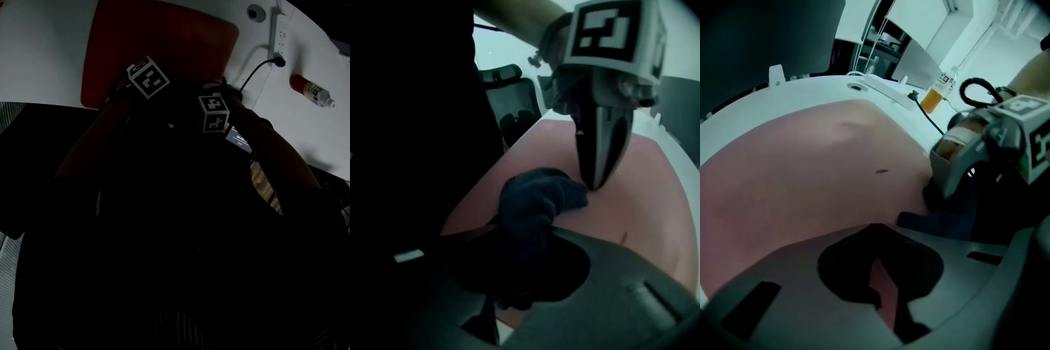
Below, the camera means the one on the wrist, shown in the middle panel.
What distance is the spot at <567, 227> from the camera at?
It's 10.3 centimeters away.
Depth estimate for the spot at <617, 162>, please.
10.9 centimeters from the camera.
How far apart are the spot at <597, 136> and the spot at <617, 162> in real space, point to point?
Somewhere around 6.7 centimeters.
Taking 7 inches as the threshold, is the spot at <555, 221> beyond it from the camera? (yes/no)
no
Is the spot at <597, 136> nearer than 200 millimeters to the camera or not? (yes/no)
yes
